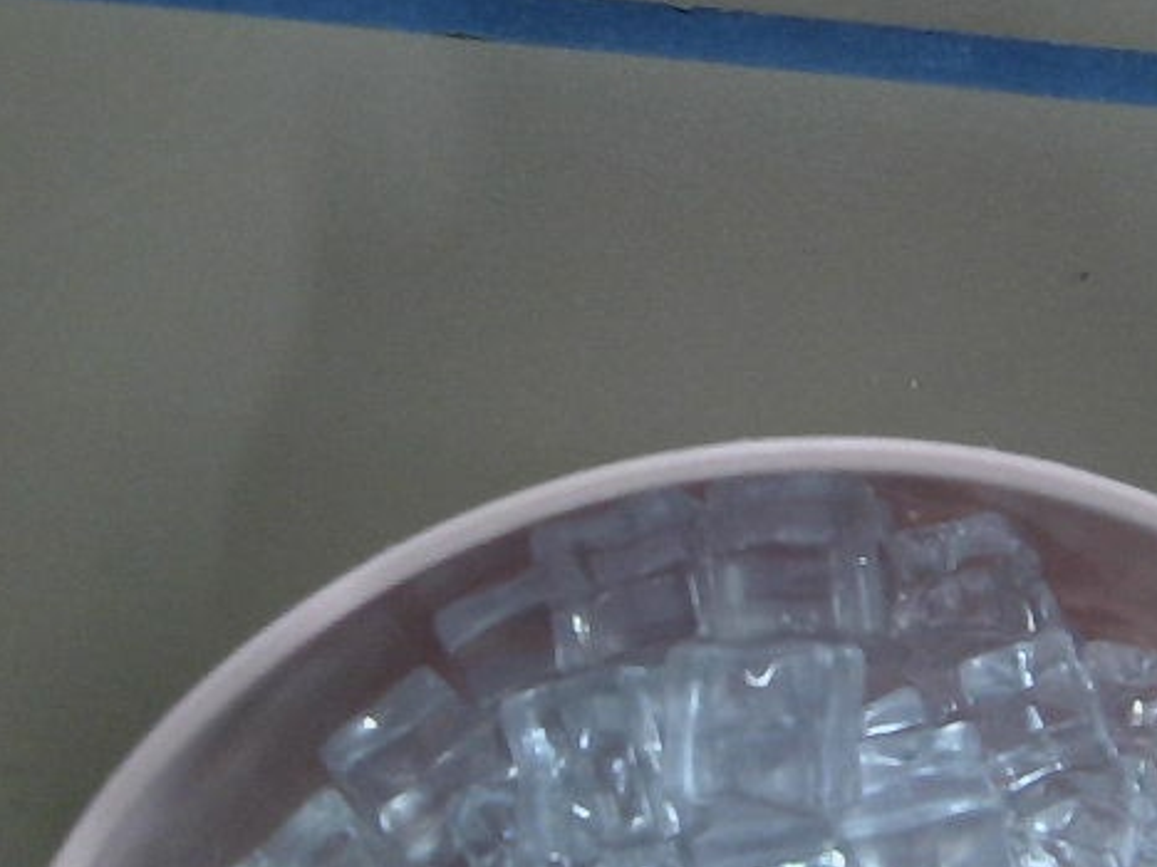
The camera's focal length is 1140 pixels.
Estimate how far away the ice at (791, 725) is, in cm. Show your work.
True size: about 2.9 cm
Endpoints: (665, 725), (860, 725)
Size in pixels = 860 - 665 = 195 px
Depth = focal length * true size / size in pixels = 1140 * 2.9 / 195 = 17.0 cm
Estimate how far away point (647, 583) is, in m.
0.163
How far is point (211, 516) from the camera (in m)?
0.223
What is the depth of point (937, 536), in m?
0.171
